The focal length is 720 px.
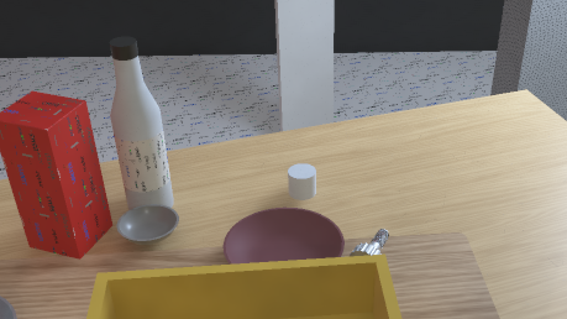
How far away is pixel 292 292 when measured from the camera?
0.767 m

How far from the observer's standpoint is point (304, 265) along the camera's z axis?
75.1cm

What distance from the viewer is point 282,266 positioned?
2.463ft

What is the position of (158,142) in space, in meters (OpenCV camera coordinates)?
(-0.154, -0.020, 0.917)

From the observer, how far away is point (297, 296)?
770 mm

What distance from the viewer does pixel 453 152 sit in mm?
1072

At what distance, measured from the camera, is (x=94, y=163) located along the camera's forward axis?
0.885m

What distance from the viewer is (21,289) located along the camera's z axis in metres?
0.848

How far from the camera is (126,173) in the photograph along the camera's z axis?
0.931 m

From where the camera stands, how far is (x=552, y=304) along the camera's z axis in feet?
2.596
